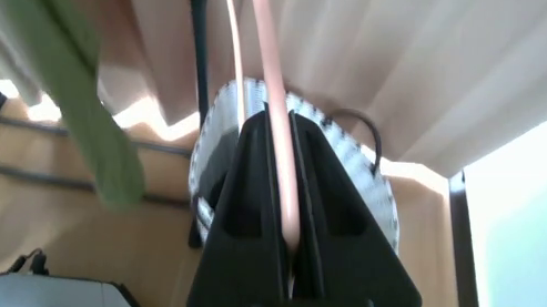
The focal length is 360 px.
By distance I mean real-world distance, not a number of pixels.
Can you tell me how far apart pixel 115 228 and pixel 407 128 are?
925 millimetres

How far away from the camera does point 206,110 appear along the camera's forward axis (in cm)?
76.4

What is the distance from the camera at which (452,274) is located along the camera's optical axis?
1.19m

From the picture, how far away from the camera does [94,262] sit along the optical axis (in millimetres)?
1029

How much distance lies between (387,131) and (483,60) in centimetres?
36.7

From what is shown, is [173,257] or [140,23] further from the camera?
[173,257]

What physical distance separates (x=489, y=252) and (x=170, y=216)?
3.195 feet

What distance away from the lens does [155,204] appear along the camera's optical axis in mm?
1123

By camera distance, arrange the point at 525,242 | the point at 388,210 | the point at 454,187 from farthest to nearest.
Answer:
the point at 454,187 > the point at 525,242 > the point at 388,210

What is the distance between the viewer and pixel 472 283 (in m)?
1.15

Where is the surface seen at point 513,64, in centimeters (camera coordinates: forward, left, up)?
(80.3, -52.0, 19.4)

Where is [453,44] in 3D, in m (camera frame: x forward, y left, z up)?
(0.786, -0.385, 0.234)

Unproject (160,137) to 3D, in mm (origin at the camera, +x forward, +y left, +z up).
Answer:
(1209, 385, 53)

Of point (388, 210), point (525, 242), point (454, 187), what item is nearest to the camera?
point (388, 210)

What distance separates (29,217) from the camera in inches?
41.29

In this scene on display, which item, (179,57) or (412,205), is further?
(412,205)

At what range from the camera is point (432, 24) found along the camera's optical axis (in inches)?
30.05

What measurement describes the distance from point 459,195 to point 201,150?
945 millimetres

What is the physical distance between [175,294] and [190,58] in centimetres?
66.4

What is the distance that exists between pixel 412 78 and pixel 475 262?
0.64m

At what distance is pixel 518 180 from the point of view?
1043mm

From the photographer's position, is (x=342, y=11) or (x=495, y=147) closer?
(x=342, y=11)

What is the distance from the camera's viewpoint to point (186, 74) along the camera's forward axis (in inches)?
39.25
